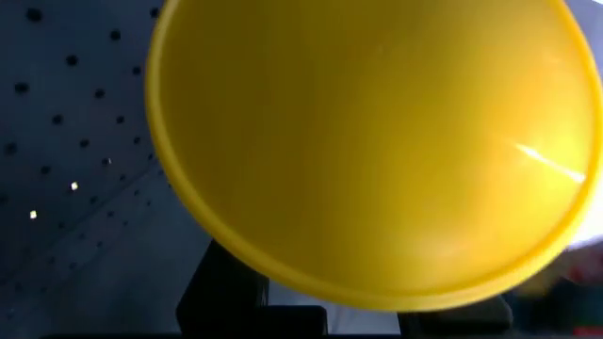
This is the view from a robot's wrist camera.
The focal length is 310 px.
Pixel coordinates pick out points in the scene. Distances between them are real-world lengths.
**How far from the spot at [116, 237] is the spot at [148, 233]?**
The distance is about 1.1 inches.

**Please report the distance between the lens and the spot at [116, 237].**
Around 10.8 inches.

**distance from the spot at [50, 244] to the spot at [105, 284]?**
roughly 2.1 inches

